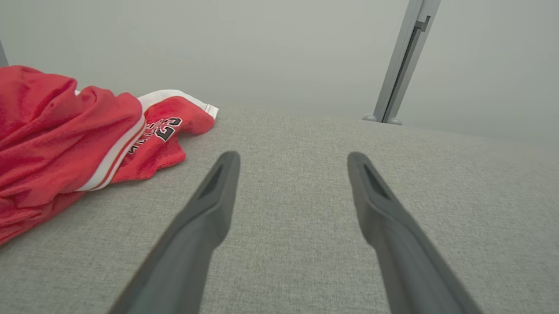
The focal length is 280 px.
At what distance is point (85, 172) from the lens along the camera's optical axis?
23.2cm

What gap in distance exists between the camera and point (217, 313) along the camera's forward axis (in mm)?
188

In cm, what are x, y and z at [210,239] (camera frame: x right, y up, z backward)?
(-1.9, -2.3, -8.1)

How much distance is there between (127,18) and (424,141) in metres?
0.685

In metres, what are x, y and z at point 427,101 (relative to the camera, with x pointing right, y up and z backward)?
(0.385, 0.144, -0.702)

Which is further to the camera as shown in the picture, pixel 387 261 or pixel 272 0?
pixel 272 0

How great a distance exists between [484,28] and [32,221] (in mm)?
814

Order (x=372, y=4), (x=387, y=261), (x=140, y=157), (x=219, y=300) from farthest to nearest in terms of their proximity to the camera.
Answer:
(x=372, y=4)
(x=140, y=157)
(x=219, y=300)
(x=387, y=261)

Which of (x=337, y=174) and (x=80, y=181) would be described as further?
(x=337, y=174)

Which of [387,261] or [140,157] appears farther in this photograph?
[140,157]

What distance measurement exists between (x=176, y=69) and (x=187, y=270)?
73.1 centimetres

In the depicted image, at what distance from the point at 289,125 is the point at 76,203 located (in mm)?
252

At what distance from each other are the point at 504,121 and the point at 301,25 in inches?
23.61

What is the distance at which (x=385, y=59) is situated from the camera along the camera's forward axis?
0.649 m

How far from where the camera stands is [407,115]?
0.733 metres

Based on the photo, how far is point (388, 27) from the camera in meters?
0.607

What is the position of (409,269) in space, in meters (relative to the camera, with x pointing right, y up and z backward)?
(0.029, -0.025, -0.062)

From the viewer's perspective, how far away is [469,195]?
0.969 ft

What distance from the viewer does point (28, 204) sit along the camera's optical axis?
0.675ft

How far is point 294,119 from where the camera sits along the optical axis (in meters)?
0.423

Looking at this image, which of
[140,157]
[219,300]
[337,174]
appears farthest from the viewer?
[337,174]

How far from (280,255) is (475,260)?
165mm

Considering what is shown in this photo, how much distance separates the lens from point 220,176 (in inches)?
3.68
